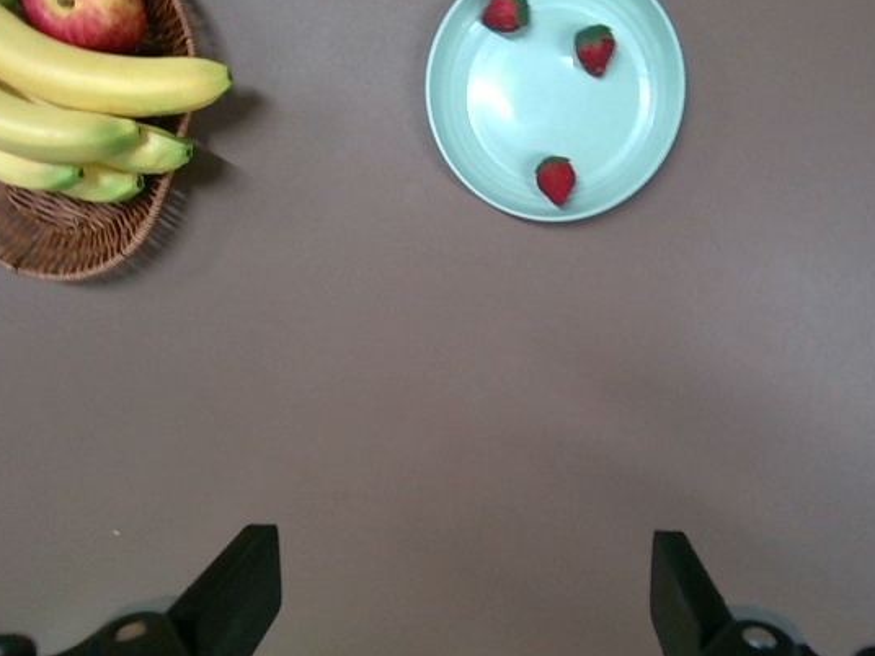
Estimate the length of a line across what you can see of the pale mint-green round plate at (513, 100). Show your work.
True size ≈ 19.8 cm
Edge pixels: (426, 86), (684, 86)
Size in pixels = 684 - 426 = 258 px
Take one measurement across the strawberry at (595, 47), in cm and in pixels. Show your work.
True size ≈ 3.6 cm
Edge pixels: (595, 25), (595, 75)
Size in pixels = 75 - 25 = 50 px
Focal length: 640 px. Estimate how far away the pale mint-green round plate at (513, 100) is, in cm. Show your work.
Distance = focal length * true size / size in pixels = 640 * 19.8 / 258 = 49.1 cm
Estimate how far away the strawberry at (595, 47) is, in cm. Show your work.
Distance = focal length * true size / size in pixels = 640 * 3.6 / 50 = 46.1 cm
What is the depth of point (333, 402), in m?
0.567
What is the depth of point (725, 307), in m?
0.538
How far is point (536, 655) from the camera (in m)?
0.612
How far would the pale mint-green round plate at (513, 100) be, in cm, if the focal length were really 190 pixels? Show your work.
Distance = focal length * true size / size in pixels = 190 * 19.8 / 258 = 14.6 cm
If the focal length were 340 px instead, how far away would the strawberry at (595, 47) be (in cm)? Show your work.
Distance = focal length * true size / size in pixels = 340 * 3.6 / 50 = 24.5 cm
